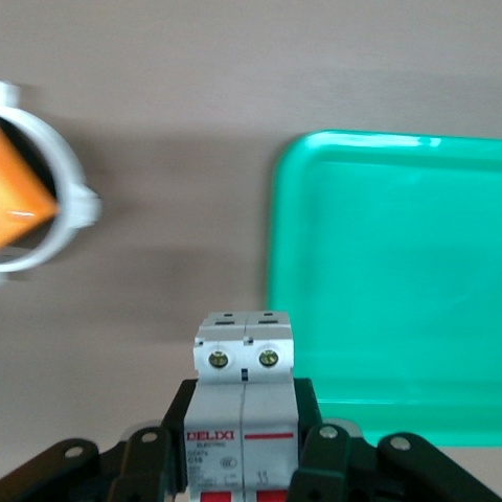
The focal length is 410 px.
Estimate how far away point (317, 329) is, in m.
0.35
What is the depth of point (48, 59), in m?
0.28
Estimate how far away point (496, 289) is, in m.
0.34
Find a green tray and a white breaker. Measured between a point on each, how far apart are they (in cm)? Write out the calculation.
Green tray: pixel (436, 261), depth ≈ 33.5 cm
White breaker: pixel (242, 418), depth ≈ 12.7 cm
Difference across the image ≈ 15.2 cm
Depth difference = 33.5 - 12.7 = 20.8 cm
Straight-line distance = √(difference across the image² + depth difference²) = √(15.2² + 20.8²) = 25.8 cm
